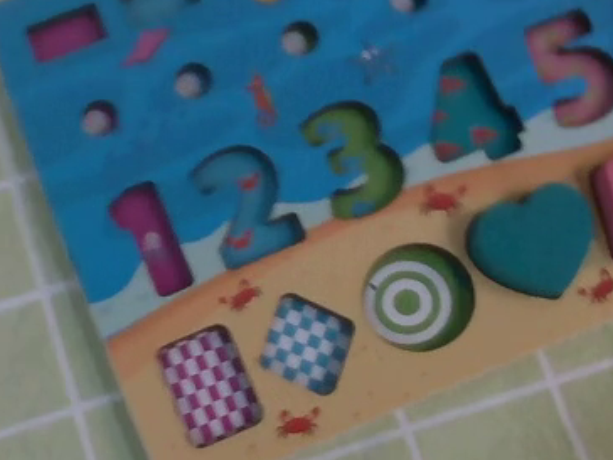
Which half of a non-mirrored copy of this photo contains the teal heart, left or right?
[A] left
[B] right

B

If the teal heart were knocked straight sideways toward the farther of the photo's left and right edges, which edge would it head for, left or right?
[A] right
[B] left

B

